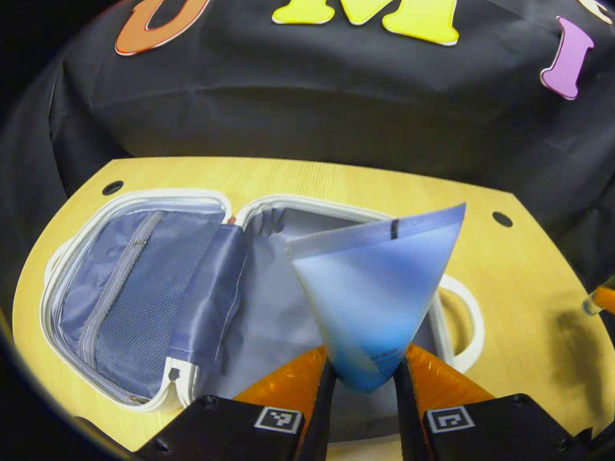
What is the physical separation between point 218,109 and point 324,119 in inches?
8.53

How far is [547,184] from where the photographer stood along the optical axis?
1.452 feet

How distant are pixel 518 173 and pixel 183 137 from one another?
0.804 m

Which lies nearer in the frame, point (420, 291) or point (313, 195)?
point (420, 291)

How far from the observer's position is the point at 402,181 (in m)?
0.501

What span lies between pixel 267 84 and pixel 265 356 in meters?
0.470

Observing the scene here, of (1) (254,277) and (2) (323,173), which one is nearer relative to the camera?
(1) (254,277)

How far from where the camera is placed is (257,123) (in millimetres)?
455

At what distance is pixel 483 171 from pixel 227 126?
0.585 meters

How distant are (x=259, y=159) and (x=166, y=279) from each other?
0.364m

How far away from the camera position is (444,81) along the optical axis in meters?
0.340

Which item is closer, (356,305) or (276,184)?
(356,305)

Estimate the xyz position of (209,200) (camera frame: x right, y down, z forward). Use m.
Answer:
(-0.132, -0.046, 0.320)

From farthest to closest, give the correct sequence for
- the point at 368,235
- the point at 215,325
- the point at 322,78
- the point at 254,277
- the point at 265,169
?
the point at 265,169
the point at 322,78
the point at 254,277
the point at 215,325
the point at 368,235

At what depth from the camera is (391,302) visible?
0.073 metres

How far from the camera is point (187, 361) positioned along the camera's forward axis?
0.504 feet

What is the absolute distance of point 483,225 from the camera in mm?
407

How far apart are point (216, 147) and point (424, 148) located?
1.457ft

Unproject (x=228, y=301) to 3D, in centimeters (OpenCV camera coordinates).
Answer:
(-7.6, 7.2, 22.1)

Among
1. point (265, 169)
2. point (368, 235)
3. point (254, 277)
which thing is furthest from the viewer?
point (265, 169)

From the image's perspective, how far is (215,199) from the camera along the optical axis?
316 mm

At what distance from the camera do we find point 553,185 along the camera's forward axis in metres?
0.435

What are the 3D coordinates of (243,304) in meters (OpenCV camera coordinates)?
(-0.070, 0.085, 0.250)
